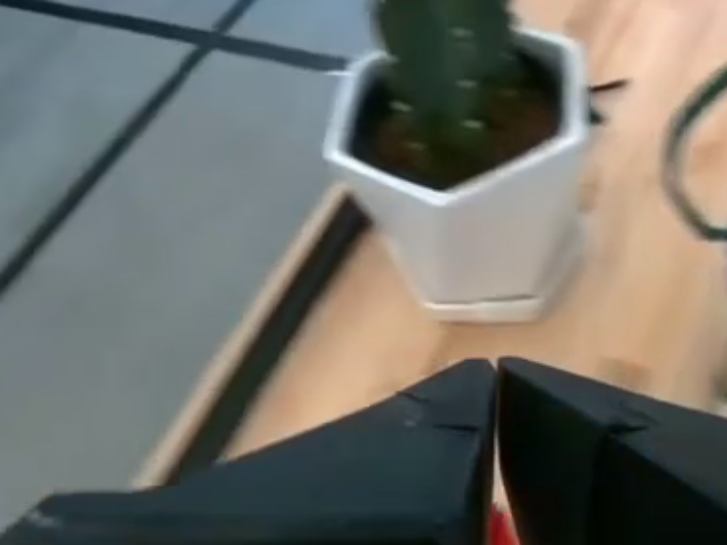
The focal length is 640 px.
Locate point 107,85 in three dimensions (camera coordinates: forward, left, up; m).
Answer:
(2.208, 0.831, 0.614)

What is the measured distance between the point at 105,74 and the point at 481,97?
222.4 centimetres

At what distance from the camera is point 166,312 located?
1.612m

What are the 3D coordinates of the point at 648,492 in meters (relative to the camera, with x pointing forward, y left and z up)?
(0.055, -0.026, -0.020)

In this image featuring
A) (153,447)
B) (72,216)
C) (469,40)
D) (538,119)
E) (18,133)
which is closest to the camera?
(469,40)

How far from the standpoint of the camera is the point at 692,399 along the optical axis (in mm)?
347

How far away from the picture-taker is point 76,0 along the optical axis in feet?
8.398

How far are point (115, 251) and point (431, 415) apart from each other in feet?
5.992

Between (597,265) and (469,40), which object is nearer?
(469,40)

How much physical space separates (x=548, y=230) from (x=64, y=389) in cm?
149.6

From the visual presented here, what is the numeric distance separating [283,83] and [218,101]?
209 mm

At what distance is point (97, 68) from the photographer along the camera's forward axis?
227.9 centimetres

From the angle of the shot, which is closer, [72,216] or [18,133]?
[72,216]

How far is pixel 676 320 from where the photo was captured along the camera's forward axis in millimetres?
375

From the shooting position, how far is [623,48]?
511mm

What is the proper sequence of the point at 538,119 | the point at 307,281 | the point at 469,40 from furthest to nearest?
1. the point at 307,281
2. the point at 538,119
3. the point at 469,40

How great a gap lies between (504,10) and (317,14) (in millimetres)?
1997

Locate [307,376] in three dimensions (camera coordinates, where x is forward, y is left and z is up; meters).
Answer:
(0.427, 0.036, -0.068)

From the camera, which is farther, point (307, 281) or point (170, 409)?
point (170, 409)

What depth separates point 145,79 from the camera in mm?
2174

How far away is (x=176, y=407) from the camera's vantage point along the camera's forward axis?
145.8 cm

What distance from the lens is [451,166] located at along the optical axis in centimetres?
32.7

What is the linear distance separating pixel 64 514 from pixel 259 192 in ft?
5.745
